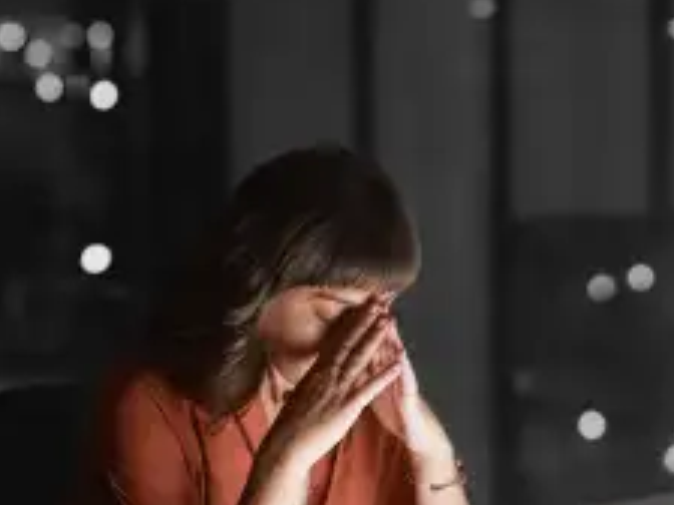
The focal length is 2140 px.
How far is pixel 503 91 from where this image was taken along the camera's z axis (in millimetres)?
4473

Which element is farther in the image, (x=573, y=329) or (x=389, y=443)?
(x=573, y=329)

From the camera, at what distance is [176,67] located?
4109 mm

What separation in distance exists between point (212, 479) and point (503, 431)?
2552 millimetres

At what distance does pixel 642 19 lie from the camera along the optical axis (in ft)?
14.6

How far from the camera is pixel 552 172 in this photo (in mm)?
4474

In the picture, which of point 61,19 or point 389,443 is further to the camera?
point 61,19

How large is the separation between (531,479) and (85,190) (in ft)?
3.75

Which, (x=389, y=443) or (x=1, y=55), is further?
(x=1, y=55)

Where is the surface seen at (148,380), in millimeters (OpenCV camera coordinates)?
(-178, 121, 2017)

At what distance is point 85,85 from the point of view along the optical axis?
13.1ft

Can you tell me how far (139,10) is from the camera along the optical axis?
404 cm

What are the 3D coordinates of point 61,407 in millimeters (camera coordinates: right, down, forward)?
(-266, 149, 2055)

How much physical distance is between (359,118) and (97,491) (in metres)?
2.33

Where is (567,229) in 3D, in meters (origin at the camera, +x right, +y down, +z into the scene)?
(0.49, -0.05, 4.53)

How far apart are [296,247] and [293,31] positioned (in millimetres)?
2179

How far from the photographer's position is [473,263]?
442cm

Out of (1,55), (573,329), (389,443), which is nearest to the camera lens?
(389,443)

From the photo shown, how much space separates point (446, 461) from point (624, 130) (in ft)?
8.20

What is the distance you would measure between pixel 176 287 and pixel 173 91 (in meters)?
2.05

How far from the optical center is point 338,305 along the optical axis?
2018mm

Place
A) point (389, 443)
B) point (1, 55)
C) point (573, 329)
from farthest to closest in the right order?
1. point (573, 329)
2. point (1, 55)
3. point (389, 443)

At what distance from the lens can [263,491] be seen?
6.25 ft
